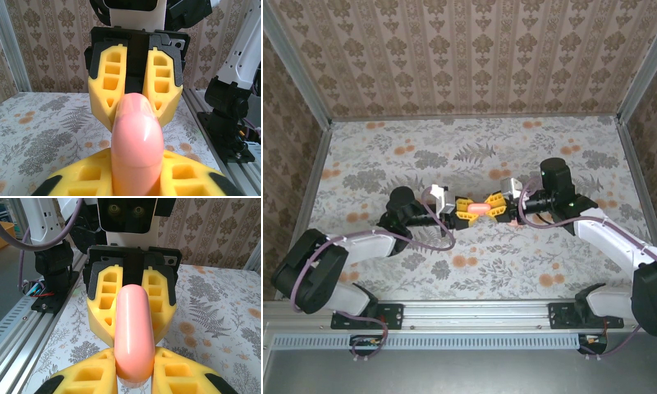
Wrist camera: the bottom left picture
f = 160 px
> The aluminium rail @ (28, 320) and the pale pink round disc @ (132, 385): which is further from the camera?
aluminium rail
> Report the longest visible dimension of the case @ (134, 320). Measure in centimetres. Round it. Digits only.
5
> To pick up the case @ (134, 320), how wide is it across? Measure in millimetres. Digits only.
20
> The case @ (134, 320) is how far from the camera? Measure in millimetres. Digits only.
83
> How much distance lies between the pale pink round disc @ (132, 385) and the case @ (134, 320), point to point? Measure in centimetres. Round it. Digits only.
3
